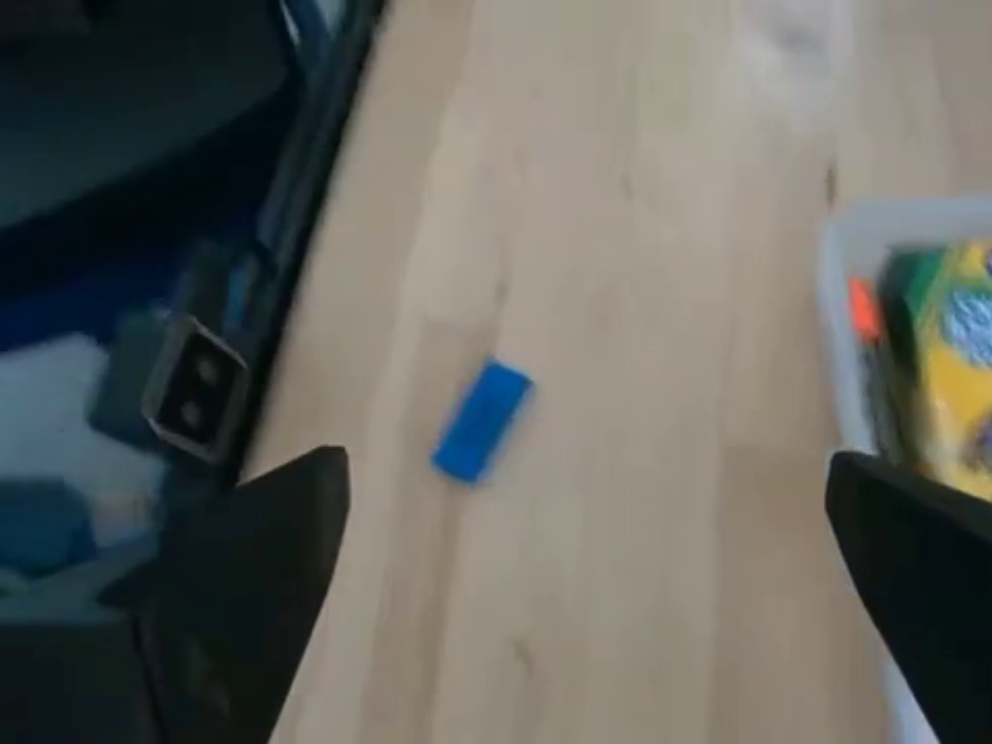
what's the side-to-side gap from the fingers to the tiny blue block left 3.0 centimetres
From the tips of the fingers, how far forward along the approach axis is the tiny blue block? 13.9 centimetres
